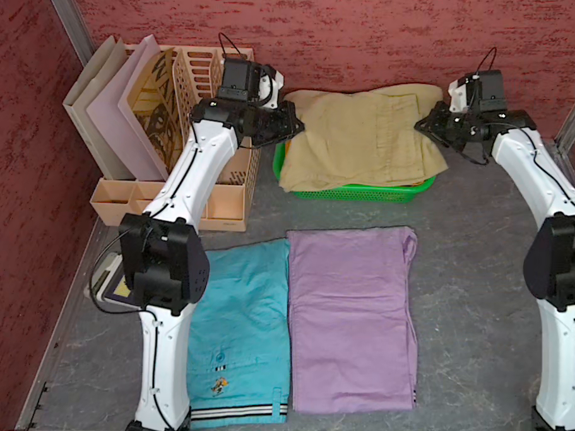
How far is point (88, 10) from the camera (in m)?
0.979
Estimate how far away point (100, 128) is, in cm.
90.7
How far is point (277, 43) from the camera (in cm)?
103.7
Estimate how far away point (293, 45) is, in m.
1.037
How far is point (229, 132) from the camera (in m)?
0.671
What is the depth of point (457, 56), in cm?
105.8
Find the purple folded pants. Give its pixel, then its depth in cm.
(354, 314), 91.2 cm
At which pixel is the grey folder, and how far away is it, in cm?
(76, 105), 86.8 cm
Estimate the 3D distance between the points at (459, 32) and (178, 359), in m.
0.853
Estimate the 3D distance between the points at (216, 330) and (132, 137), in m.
0.419
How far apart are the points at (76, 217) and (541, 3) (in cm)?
111.8
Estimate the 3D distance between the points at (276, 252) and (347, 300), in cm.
18.4
